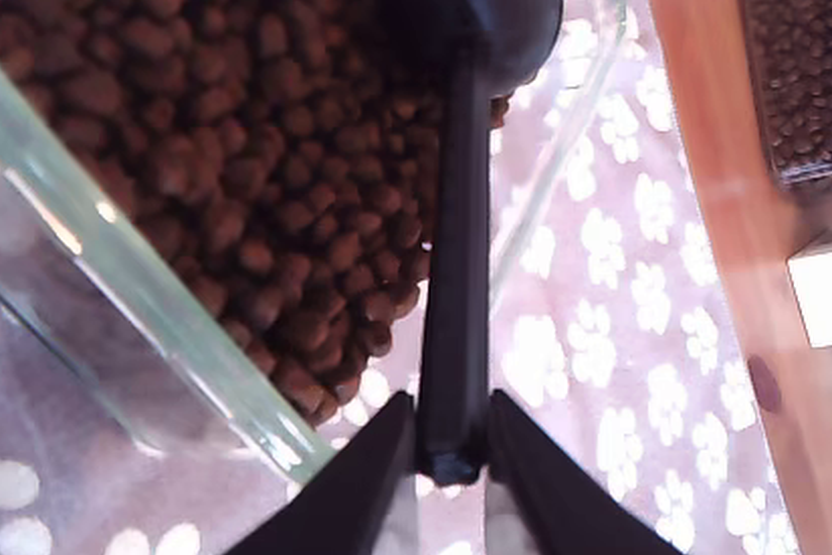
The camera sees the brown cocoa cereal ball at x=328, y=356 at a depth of 17.4 centimetres.
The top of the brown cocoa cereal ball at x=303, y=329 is 4.8 centimetres above the work surface.
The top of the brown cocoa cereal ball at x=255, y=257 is 4.5 centimetres above the work surface.
